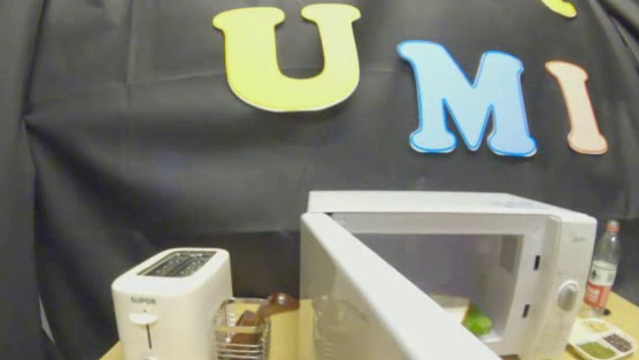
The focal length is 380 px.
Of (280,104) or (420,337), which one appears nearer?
(420,337)

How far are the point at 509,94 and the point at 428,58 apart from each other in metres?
0.25

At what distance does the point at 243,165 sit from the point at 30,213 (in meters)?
0.52

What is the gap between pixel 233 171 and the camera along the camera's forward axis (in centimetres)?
77.8

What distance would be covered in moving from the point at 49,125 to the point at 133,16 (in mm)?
390

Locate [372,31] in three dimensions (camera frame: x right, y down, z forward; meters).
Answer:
(0.156, -0.421, 0.854)

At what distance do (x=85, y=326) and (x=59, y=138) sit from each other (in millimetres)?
562

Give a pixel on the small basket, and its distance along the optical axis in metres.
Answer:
(241, 343), 0.461 metres

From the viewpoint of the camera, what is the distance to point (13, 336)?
1.693 feet

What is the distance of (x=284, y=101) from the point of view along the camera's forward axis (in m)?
0.80

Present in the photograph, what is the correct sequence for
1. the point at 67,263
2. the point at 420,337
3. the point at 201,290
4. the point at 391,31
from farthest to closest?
the point at 391,31, the point at 67,263, the point at 201,290, the point at 420,337

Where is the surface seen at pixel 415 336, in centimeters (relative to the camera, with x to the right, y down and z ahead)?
(4.5, 7.2, 14.3)

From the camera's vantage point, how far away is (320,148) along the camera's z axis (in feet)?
2.66

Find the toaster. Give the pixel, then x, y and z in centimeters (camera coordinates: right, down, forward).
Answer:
(169,312), at (-18.7, 19.1, 41.0)

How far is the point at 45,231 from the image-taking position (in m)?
0.70

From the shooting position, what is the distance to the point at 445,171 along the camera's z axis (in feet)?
2.80

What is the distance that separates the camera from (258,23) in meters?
0.82

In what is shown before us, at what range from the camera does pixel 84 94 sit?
2.404 ft

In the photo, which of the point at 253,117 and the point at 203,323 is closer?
the point at 203,323
